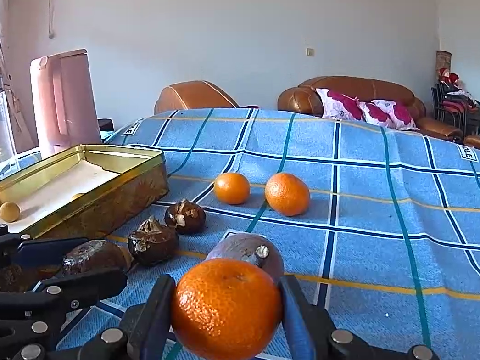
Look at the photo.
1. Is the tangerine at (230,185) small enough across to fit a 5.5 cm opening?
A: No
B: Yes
B
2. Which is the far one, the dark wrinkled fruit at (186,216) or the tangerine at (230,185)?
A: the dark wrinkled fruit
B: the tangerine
B
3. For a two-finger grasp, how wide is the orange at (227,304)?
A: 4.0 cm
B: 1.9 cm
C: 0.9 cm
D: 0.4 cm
A
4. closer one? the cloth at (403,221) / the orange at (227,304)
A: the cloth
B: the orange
B
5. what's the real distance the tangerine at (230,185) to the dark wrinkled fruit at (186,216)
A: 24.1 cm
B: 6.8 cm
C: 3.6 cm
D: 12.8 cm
B
